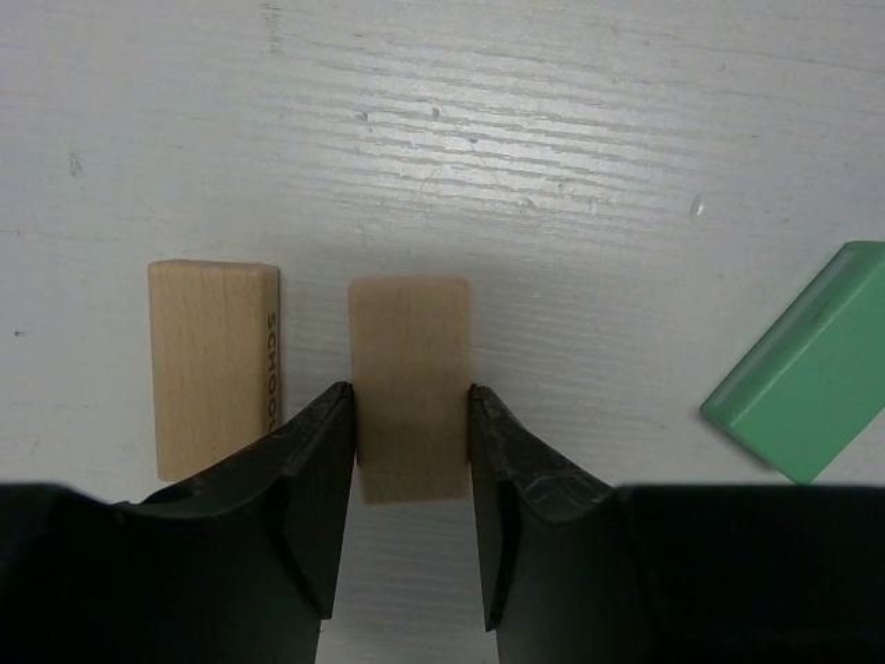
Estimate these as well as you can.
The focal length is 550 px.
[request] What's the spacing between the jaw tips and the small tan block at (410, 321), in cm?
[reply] 2.5
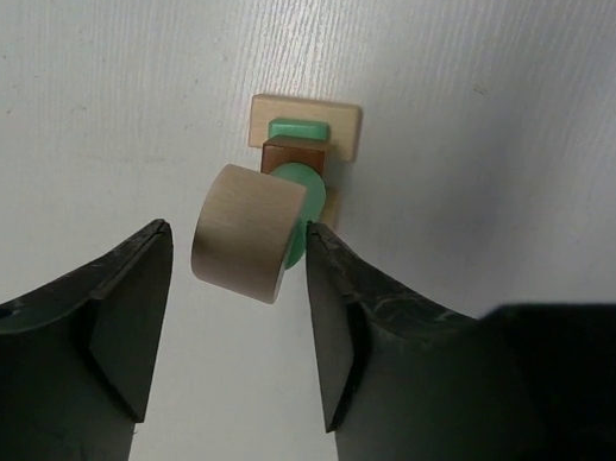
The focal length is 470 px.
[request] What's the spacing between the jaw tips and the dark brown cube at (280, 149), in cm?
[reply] 8.2
